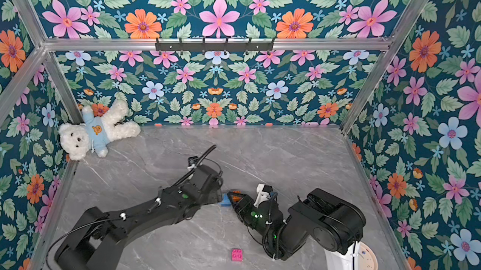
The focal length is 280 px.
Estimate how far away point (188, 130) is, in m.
1.220
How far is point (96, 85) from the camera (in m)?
1.100
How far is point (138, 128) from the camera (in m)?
1.156
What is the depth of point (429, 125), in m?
0.826
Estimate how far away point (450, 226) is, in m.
0.763
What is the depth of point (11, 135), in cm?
83.6
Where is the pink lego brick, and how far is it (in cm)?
(237, 254), 85.8 cm
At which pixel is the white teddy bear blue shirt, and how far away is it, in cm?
(93, 134), 109.9 cm
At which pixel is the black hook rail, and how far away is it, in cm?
(225, 46), 93.1 cm
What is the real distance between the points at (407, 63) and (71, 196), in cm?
124.3
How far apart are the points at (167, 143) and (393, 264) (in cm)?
88.4
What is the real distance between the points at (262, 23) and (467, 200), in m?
0.760
